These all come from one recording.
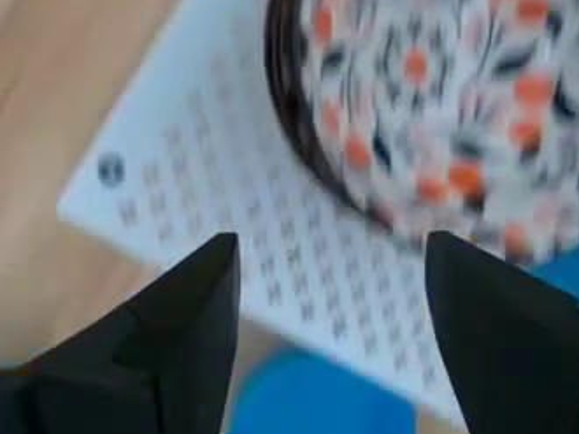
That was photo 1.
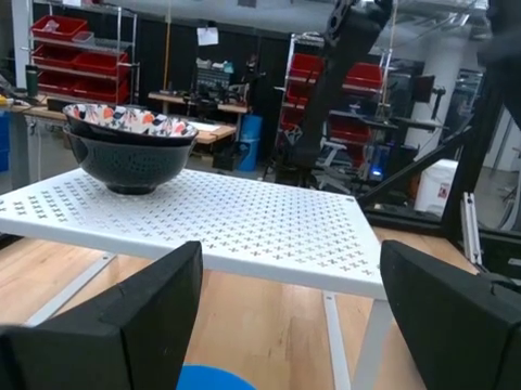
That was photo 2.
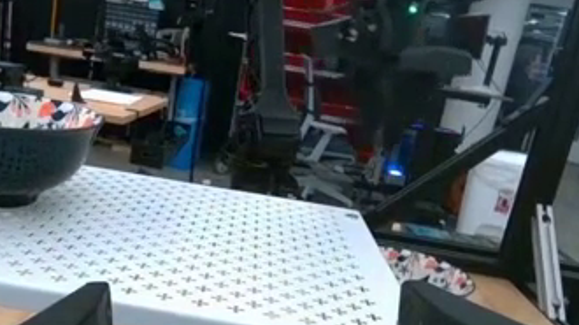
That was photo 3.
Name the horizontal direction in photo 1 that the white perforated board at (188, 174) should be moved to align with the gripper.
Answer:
right
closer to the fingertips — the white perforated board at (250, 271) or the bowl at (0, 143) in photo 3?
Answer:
the white perforated board
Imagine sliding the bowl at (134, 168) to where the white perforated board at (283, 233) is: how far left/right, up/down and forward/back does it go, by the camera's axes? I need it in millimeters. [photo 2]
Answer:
right: 128 mm / down: 55 mm / back: 8 mm
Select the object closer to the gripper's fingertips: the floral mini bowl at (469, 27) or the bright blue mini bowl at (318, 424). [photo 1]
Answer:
the floral mini bowl
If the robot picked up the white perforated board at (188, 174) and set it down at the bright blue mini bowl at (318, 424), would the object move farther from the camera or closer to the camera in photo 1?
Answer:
farther
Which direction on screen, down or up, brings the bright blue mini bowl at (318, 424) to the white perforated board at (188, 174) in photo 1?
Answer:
up
